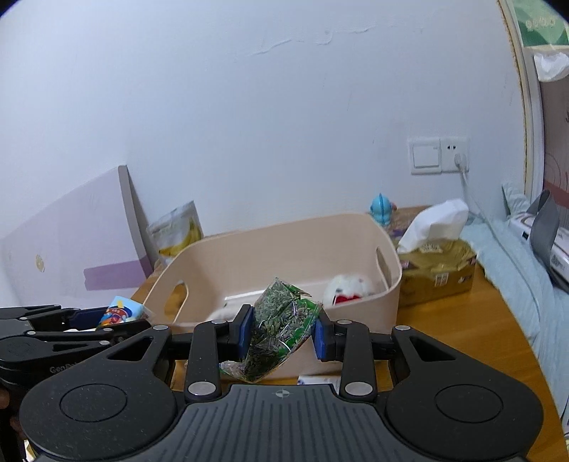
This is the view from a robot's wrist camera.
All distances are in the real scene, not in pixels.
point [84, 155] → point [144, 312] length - 82.8 centimeters
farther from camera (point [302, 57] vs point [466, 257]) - Point [302, 57]
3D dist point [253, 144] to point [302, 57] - 24.6 centimeters
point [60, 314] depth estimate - 17.3 centimeters
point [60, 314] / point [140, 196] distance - 64.5 centimeters
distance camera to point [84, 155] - 68.0 centimeters
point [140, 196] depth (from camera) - 72.9 centimeters
